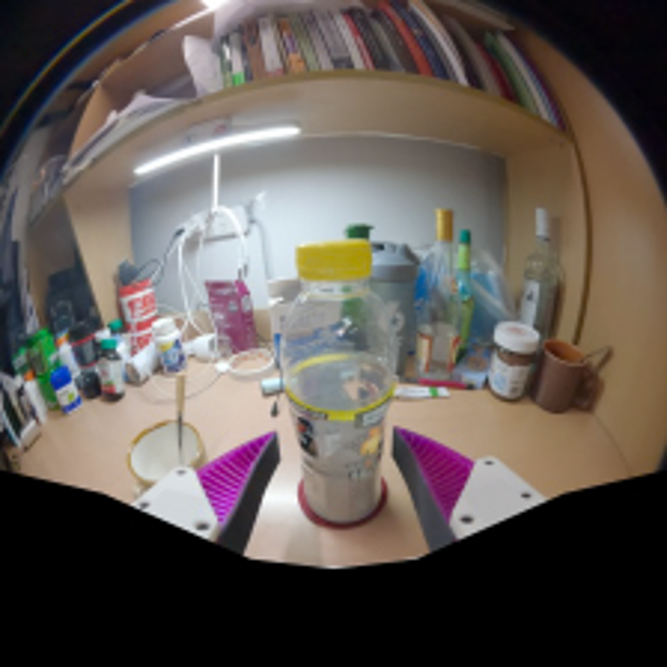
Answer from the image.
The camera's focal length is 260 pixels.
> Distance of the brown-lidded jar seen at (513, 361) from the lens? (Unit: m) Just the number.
0.325
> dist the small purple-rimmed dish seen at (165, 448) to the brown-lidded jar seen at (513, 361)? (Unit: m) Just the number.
0.485
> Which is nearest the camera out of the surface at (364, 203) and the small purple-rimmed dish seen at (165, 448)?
small purple-rimmed dish seen at (165, 448)
